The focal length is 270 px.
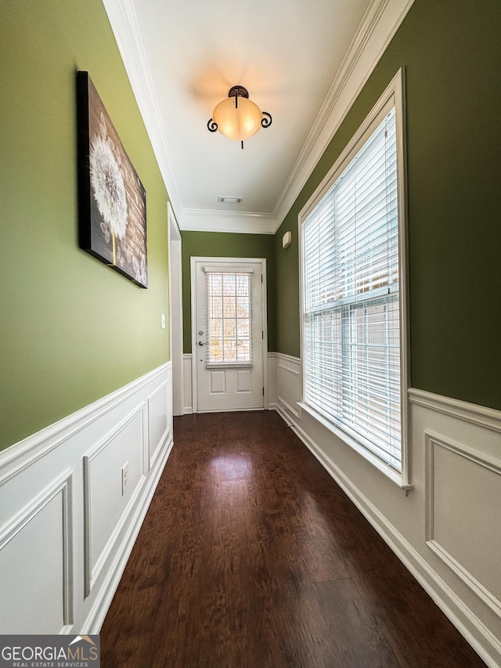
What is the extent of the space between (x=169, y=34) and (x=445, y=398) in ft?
7.24

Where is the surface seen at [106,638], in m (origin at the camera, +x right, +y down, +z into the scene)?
(-0.50, 1.05, 0.93)

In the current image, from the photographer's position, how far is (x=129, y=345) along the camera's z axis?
1.42 meters

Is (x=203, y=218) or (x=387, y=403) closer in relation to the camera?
(x=387, y=403)

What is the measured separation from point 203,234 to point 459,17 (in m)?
3.03

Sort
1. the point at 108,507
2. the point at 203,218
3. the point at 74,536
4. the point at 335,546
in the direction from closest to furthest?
1. the point at 74,536
2. the point at 108,507
3. the point at 335,546
4. the point at 203,218

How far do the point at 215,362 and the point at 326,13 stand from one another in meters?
3.16

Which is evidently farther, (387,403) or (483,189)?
(387,403)

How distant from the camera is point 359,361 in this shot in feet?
5.56

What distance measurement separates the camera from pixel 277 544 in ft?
4.37

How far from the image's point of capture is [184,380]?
11.8 feet

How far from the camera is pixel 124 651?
2.90 feet

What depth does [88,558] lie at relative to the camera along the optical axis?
919 millimetres

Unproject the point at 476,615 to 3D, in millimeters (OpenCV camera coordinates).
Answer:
(759, 947, 901)

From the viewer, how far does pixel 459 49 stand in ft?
3.11

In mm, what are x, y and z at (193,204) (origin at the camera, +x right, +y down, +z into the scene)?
(-711, -1629, 3363)

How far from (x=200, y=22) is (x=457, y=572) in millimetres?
2660

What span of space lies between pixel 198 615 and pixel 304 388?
188cm

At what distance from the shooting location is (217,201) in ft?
10.9

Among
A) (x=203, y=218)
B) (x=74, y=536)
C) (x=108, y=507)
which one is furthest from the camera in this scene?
(x=203, y=218)

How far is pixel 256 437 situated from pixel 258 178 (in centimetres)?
269

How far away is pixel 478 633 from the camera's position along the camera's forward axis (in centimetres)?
89

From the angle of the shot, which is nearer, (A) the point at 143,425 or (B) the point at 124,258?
(B) the point at 124,258
